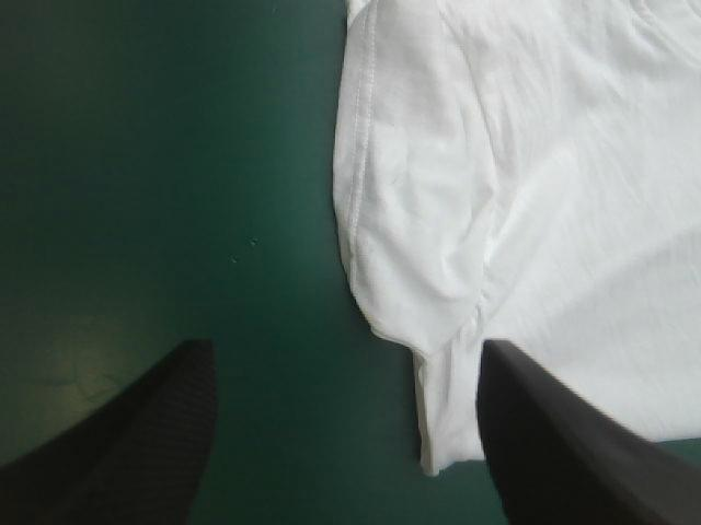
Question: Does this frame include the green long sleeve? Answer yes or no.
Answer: No.

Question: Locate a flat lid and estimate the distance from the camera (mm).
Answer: Not in the image.

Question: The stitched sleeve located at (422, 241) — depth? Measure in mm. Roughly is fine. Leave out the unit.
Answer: 268

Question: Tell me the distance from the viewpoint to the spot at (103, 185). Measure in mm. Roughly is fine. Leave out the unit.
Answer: 286

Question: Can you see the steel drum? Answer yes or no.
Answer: No.

